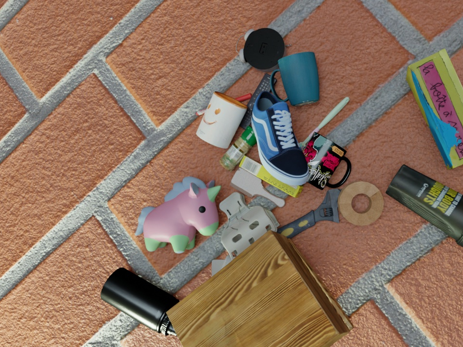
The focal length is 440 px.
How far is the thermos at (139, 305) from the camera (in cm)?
102.6
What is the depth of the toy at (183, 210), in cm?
101.2
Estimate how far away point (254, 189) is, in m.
1.007
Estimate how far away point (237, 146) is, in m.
0.991
